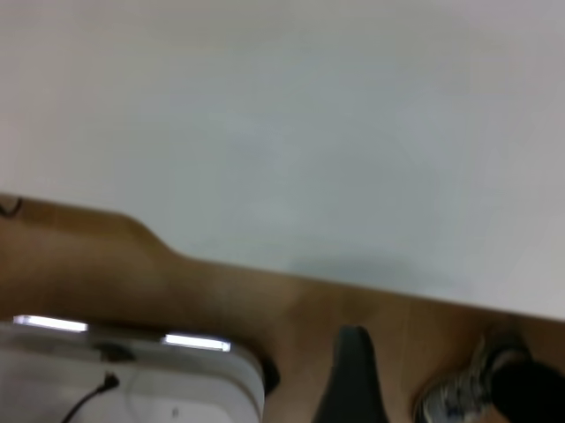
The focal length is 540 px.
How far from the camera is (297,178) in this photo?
1.378ft

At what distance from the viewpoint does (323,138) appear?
0.421 m

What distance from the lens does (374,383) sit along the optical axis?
0.097 metres

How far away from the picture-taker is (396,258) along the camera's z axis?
16.43 inches

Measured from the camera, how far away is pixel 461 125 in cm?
42.1

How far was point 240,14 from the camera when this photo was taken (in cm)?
42.4

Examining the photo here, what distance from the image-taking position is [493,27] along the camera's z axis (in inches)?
16.68

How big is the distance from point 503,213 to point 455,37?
5.63 inches

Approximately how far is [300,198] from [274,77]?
0.097 metres

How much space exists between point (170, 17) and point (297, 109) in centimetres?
12.3

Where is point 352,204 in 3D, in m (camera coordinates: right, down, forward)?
(0.059, -0.009, 0.419)

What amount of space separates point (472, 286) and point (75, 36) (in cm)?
36.5

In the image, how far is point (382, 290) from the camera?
42.7 centimetres

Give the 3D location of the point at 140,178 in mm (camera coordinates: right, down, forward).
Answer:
(-107, -29, 420)

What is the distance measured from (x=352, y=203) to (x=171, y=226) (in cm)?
14.2

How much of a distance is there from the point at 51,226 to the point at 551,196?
1.317 ft

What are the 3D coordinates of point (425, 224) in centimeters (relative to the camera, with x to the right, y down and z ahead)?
(11.5, 0.6, 41.9)

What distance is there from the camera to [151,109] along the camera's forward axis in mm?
422
